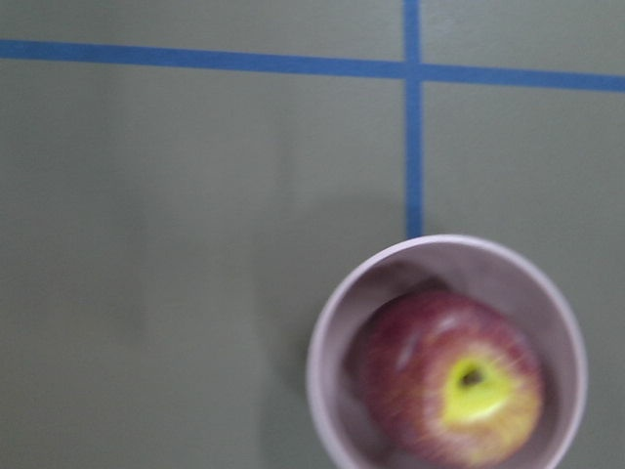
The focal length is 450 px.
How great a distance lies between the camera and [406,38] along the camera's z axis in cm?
25.7

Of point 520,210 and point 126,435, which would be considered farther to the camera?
point 520,210

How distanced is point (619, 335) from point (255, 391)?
210 millimetres

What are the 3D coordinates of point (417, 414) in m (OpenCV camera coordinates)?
(0.046, 0.078, 0.200)

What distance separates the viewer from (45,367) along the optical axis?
0.766 ft

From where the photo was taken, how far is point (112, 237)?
0.241 meters

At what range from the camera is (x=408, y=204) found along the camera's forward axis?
0.252 m

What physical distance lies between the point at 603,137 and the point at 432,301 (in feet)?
0.500

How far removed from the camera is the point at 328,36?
0.256 metres

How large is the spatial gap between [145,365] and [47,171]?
0.378ft

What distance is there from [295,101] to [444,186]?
0.096 meters

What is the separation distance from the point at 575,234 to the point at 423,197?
9.3 cm

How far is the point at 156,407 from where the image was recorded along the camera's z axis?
23.6cm

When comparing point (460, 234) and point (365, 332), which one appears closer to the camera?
point (365, 332)

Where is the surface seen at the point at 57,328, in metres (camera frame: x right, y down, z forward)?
(-0.133, 0.048, 0.235)

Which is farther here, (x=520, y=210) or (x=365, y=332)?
(x=520, y=210)

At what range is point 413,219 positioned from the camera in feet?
0.827

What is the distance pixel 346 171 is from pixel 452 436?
0.141 m

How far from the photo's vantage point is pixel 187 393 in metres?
0.237

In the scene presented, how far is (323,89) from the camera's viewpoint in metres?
0.252

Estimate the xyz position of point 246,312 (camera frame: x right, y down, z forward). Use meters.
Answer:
(-0.035, 0.040, 0.242)
